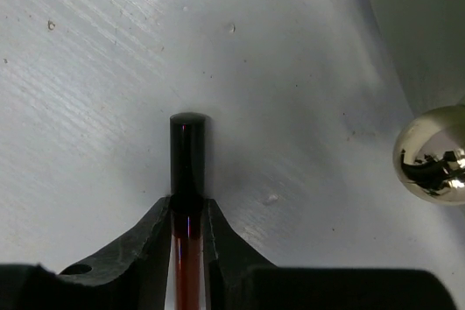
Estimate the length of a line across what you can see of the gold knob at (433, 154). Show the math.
Physical size ≈ 2.2 cm
Endpoints: (433, 110), (433, 202)
Apparent size = 202 - 110 = 92 px
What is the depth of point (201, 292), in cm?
16.4
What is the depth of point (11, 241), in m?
0.159
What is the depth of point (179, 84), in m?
0.127
